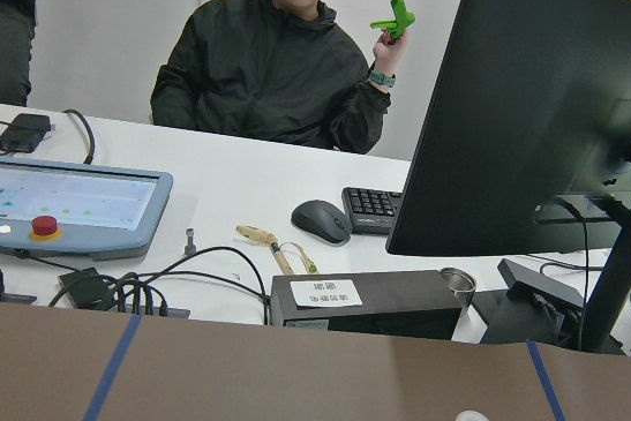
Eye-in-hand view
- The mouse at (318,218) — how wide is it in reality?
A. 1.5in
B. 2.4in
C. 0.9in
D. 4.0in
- B. 2.4in
